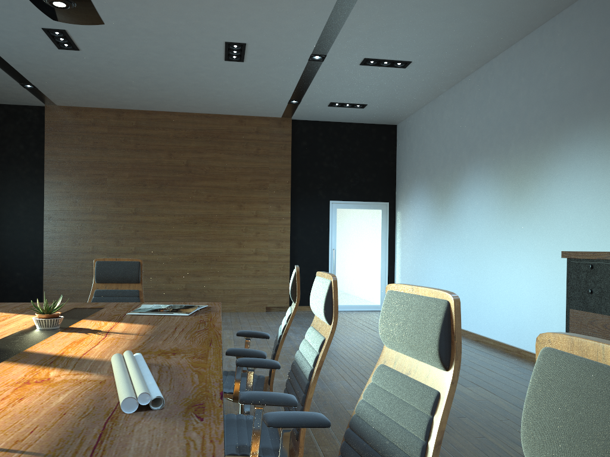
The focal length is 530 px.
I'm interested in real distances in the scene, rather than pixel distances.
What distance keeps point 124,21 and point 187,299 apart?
526 cm

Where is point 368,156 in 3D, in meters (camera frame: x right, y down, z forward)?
(1.26, -1.90, 10.44)

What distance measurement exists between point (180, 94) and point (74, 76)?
5.31ft

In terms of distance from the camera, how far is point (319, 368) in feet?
6.87

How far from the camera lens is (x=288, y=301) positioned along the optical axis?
10.1 m

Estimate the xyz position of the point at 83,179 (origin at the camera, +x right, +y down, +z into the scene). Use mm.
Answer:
(-3983, -1323, 9497)

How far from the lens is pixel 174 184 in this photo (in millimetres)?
9754

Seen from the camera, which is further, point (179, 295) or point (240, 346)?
point (179, 295)

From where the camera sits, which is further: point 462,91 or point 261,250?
point 261,250

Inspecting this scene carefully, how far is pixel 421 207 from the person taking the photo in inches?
362

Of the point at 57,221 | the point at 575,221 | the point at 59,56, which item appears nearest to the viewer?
the point at 575,221

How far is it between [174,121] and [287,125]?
6.91ft

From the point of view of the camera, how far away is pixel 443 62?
7.00 metres

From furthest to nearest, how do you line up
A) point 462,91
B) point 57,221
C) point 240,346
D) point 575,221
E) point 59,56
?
point 57,221
point 462,91
point 59,56
point 240,346
point 575,221

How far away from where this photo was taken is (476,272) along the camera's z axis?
7203mm

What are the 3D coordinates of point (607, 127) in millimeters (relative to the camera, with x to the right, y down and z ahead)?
(2746, -1144, 4793)

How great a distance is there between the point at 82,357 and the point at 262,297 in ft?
26.4

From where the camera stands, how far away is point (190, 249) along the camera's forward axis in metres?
9.81

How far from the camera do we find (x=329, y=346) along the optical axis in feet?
6.95

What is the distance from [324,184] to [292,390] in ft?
26.9

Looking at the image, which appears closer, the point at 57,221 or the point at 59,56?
the point at 59,56

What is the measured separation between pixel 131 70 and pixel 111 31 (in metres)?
1.36

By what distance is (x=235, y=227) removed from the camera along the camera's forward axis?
32.6 ft
